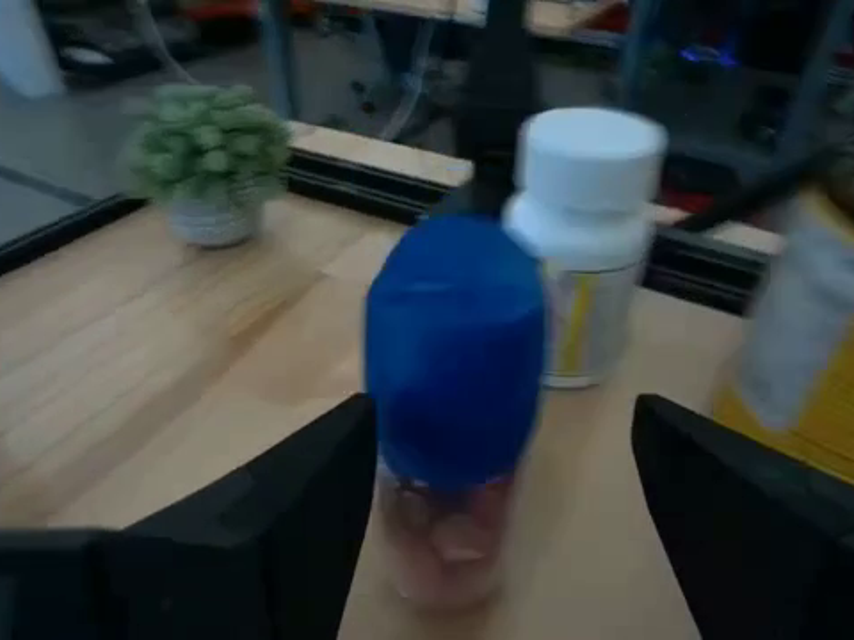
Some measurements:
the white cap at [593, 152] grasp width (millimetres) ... 45
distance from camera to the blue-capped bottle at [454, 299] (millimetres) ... 114
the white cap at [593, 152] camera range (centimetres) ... 17.5
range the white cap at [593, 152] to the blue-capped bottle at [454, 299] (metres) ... 0.088
